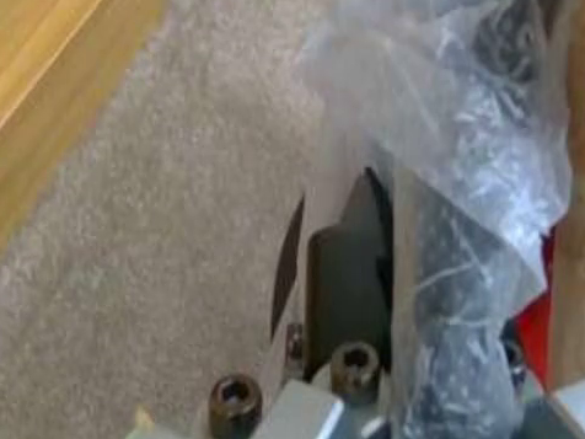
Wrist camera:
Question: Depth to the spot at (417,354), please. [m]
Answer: Depth: 0.098 m.

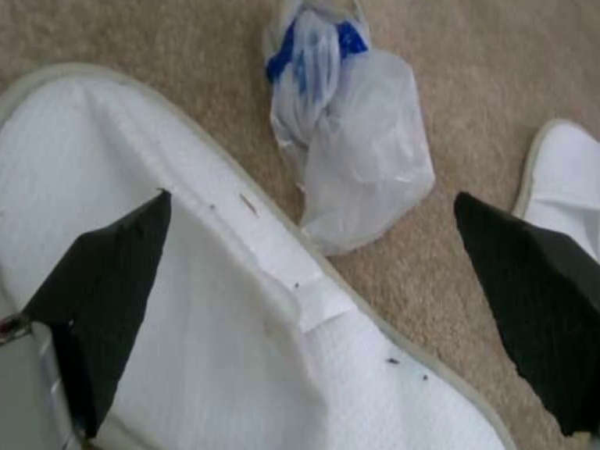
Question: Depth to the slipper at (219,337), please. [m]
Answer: Depth: 0.155 m.

